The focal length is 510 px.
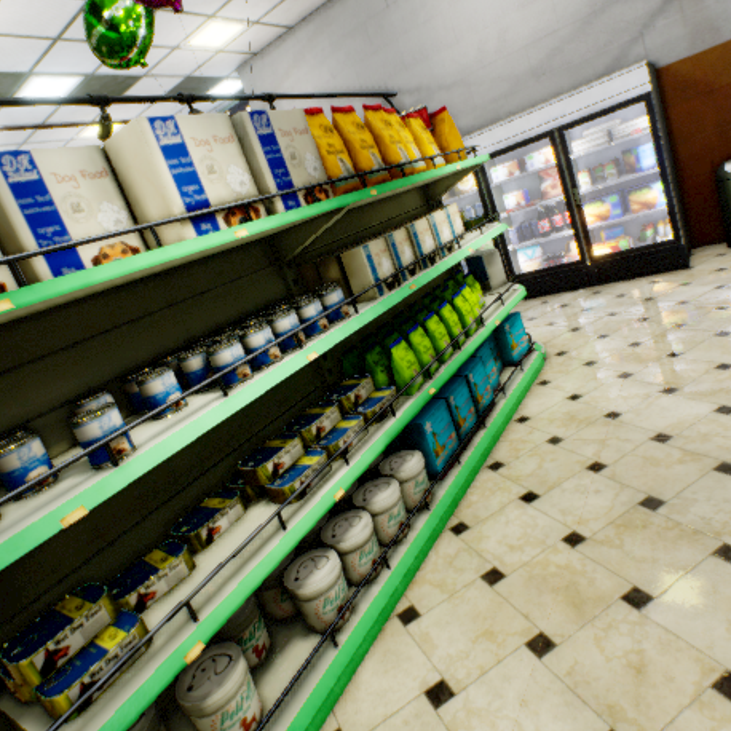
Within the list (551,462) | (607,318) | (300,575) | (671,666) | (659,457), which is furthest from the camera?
(607,318)

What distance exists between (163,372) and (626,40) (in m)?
6.84

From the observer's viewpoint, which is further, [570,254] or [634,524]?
[570,254]

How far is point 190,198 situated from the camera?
1.91 meters

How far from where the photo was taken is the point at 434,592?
8.37 ft

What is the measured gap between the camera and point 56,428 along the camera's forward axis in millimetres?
1969

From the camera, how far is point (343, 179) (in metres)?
2.64

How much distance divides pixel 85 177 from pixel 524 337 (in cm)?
372

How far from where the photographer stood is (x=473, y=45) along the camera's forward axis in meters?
6.82

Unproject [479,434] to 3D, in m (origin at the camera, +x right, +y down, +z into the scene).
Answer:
(0.78, 0.47, 3.56)

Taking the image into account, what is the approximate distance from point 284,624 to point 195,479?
0.81 meters

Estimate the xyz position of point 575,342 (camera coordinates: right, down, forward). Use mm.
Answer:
(2022, -237, 4951)

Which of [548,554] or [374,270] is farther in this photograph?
[374,270]

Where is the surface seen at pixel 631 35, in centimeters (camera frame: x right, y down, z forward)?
(315, -393, 592)

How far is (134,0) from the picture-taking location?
2713 millimetres

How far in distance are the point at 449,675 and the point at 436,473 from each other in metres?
1.22

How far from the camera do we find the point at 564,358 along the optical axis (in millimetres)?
4682

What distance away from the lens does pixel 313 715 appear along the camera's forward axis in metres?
2.07

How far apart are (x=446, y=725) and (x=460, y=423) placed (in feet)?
5.89

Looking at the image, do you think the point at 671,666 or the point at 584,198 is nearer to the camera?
the point at 671,666

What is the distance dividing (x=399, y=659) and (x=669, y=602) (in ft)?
3.66

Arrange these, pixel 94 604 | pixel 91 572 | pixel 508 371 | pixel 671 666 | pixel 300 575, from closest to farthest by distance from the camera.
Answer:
1. pixel 94 604
2. pixel 671 666
3. pixel 91 572
4. pixel 300 575
5. pixel 508 371

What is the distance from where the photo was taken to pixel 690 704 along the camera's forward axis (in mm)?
1716
